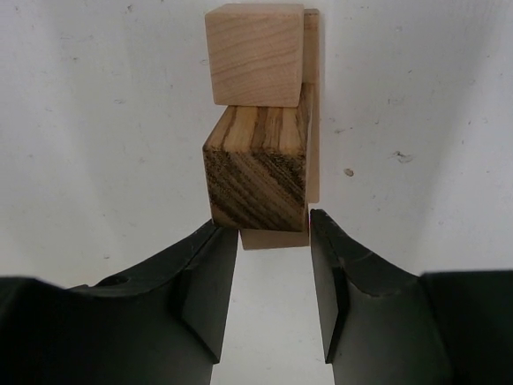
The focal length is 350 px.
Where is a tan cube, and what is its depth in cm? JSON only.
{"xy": [253, 38], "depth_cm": 10.7}
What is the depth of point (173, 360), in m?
0.072
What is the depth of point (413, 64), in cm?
15.0
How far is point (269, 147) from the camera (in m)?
0.096
